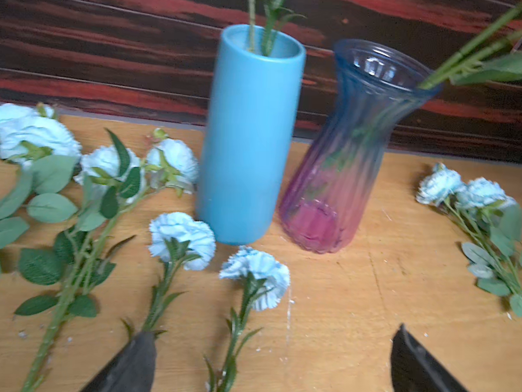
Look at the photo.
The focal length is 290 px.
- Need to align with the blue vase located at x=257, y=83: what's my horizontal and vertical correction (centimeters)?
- About 1 centimetre to the left and 5 centimetres up.
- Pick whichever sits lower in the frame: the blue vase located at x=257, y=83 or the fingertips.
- The fingertips are lower in the frame.
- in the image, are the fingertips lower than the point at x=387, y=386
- No.
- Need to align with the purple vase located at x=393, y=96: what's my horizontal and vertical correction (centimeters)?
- About 10 centimetres to the right and 4 centimetres up.
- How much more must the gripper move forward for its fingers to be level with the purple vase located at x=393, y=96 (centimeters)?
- Around 18 centimetres to go.
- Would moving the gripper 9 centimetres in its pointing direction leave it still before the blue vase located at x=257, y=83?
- yes
